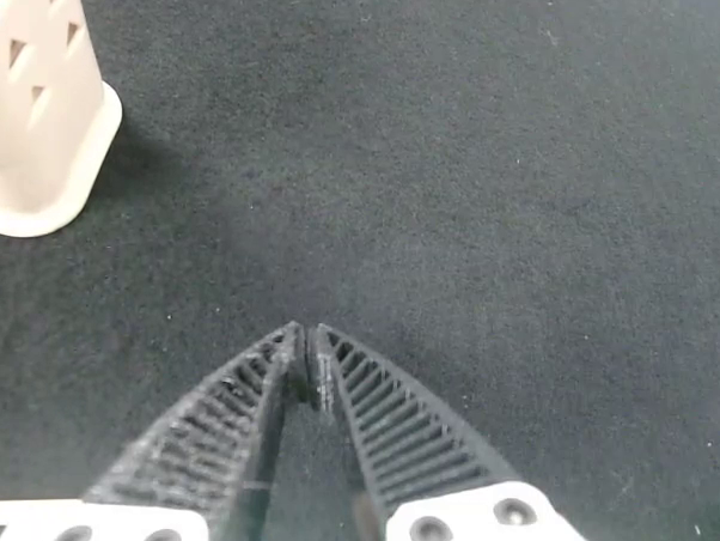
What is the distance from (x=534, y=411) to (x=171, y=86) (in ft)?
0.611

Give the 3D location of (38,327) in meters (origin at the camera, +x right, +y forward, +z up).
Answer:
(-0.102, 0.171, -0.018)

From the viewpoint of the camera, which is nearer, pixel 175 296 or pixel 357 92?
pixel 175 296

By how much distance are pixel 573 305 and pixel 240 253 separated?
12.5 centimetres

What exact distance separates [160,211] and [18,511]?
102 mm

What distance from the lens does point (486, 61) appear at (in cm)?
25.6

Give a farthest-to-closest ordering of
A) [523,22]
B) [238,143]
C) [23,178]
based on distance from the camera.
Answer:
[523,22], [238,143], [23,178]

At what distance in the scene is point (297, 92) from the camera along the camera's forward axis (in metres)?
0.230

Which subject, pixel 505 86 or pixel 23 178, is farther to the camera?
pixel 505 86

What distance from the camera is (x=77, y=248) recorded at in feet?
0.604

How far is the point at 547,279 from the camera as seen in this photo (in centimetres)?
20.9

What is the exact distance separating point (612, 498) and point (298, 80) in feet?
0.645

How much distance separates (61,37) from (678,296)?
0.774 ft

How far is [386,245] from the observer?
204mm

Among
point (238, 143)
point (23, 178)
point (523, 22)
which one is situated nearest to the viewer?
point (23, 178)

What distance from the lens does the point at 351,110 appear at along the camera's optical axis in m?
0.230

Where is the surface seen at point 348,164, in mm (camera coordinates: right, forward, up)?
(-5, 218, 43)

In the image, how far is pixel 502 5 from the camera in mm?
276

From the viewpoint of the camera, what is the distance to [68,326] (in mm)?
172

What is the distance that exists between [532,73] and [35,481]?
0.833 feet

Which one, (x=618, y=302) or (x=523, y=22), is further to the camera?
(x=523, y=22)

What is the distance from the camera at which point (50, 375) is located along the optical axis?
6.51 inches

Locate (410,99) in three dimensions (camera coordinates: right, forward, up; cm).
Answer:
(2.2, 23.8, 7.5)
